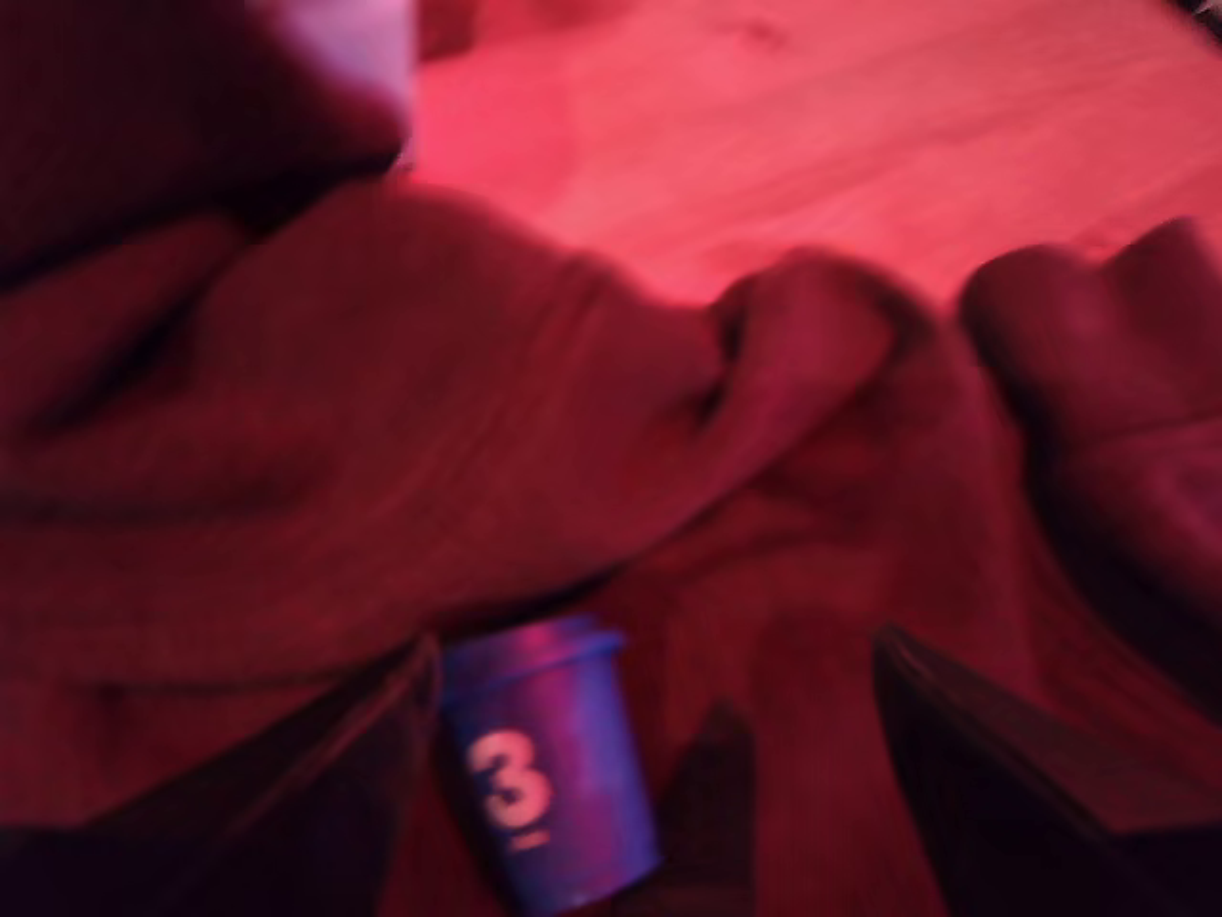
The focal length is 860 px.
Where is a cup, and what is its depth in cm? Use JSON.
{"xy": [531, 705], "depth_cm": 13.8}
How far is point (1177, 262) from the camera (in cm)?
22.8
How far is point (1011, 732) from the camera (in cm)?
9.2
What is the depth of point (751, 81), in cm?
28.6
